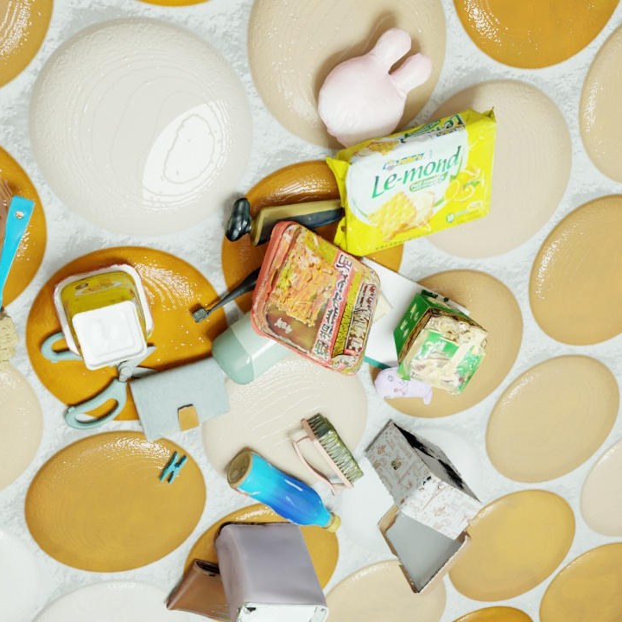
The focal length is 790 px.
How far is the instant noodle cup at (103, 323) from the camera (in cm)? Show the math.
Edges: (92, 271), (119, 364)
Real span across the line of sight ≈ 12.5 cm
Span in pixels = √((119 - 92)² + (364 - 271)²) = 97 px
Depth = focal length · real span / span in pixels = 790 · 12.5 / 97 = 101.8 cm
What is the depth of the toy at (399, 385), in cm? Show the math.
Edges: (374, 381), (432, 389)
Real span across the line of sight ≈ 9.2 cm
Span in pixels = √((432 - 374)² + (389 - 381)²) = 59 px
Depth = focal length · real span / span in pixels = 790 · 9.2 / 59 = 123.2 cm
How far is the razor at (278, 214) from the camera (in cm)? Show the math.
Edges: (229, 217), (341, 218)
Real span across the line of sight ≈ 15.2 cm
Span in pixels = √((341 - 229)² + (218 - 217)²) = 112 px
Depth = focal length · real span / span in pixels = 790 · 15.2 / 112 = 107.2 cm
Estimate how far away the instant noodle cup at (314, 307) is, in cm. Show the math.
Edges: (333, 244), (297, 353)
Real span across the line of sight ≈ 15.4 cm
Span in pixels = √((333 - 297)² + (353 - 244)²) = 115 px
Depth = focal length · real span / span in pixels = 790 · 15.4 / 115 = 105.8 cm
